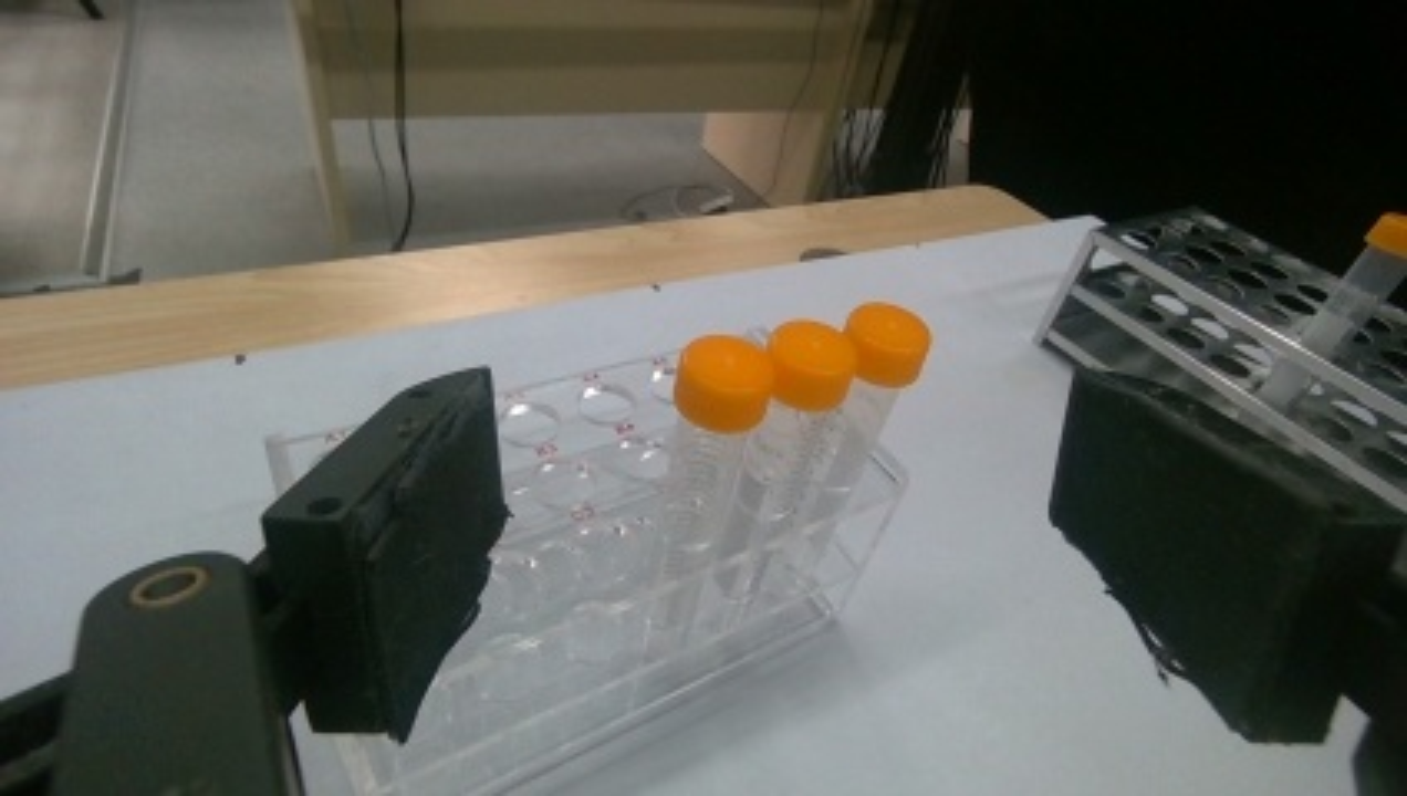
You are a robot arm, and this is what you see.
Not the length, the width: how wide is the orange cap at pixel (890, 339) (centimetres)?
1.7 centimetres
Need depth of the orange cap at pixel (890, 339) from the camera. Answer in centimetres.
17.1 centimetres
